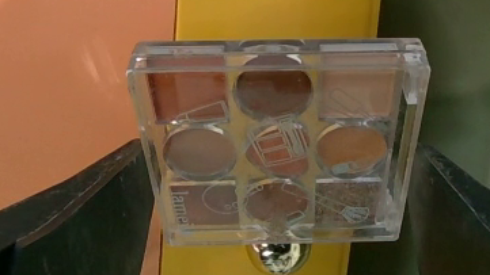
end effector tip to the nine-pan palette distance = 2.3 centimetres
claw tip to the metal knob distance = 5.0 centimetres
